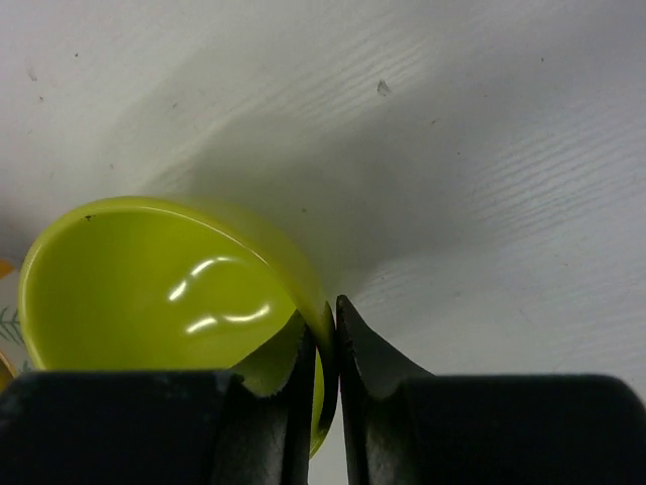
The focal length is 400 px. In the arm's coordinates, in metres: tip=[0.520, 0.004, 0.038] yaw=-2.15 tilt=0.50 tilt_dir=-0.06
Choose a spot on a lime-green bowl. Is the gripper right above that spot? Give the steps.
Lime-green bowl: at (135, 282)
Going straight down, the gripper lands at: (342, 266)
Gap right in the picture: about -0.078 m
Gap up in the picture: about 0.000 m
Picture right, in the arm's axes = (cos(yaw), sin(yaw)) = (cos(-2.15), sin(-2.15)) = (-0.547, -0.837)
Picture up, in the arm's axes = (-sin(yaw), cos(yaw)) = (0.837, -0.547)
Move = gap right * picture right + gap up * picture up = -0.078 * (-0.547, -0.837) + 0.000 * (0.837, -0.547) = (0.043, 0.065) m
New position = tip + move = (0.520, 0.004) + (0.043, 0.065) = (0.563, 0.069) m
Distance to move = sqrt(0.043^2 + 0.065^2) = 0.078 m
Lined up (within 0.02 m)? 0.078 >= 0.02, so no
